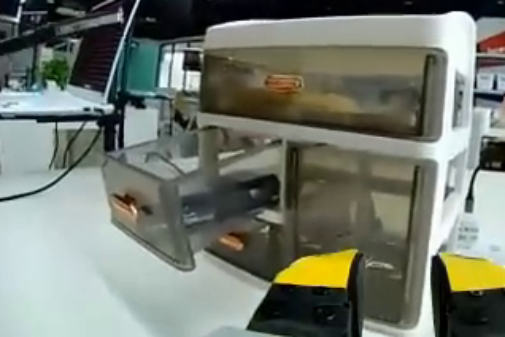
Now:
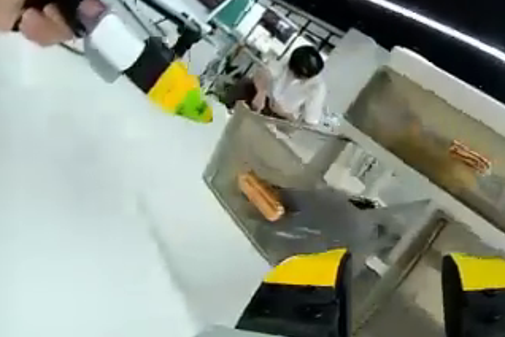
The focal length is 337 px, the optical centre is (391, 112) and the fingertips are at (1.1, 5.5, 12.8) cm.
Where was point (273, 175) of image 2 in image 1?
[141, 193]
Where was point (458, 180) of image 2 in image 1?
[296, 107]
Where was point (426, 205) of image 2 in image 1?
[280, 145]
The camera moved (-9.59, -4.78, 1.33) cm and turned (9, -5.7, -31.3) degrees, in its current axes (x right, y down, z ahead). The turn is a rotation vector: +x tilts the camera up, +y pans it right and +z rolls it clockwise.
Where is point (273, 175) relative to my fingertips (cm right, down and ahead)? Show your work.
Same point in image 1: (141, 193)
Lens distortion: too large to triangulate
Depth ≈ 16.3 cm
Right of the camera ≈ -6.0 cm
Down from the camera ≈ 3.2 cm
From the fingertips = (right, down, depth) - fingertips = (-6.0, 3.2, 16.3) - (1.1, 5.5, 12.8) = (-7.1, -2.3, 3.5) cm
Between the fingers? no
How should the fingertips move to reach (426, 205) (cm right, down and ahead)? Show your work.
Same point in image 1: (280, 145)
Lens distortion: small
With the camera's turn undone = (280, 145) rotated by (-9, 5.7, 31.3) degrees = (298, 142)
Disparity in x = 298 - 426 = -128 px
Pixels from centre = 298 - 391 = -93 px
Depth = (focal length * move right - pixels from centre * move ahead) / disparity = (337 * (-9.59) - (-93) * 1.33) / (-128) = (-3231.83 - (-123.69)) / (-128) = -3108.14 / (-128) = 24.3 cm
Right of the camera ≈ 2.6 cm
Down from the camera ≈ 7.0 cm
From the fingertips = (right, down, depth) - fingertips = (2.6, 7.0, 24.3) - (1.1, 5.5, 12.8) = (1.5, 1.5, 11.5) cm
Between the fingers? no
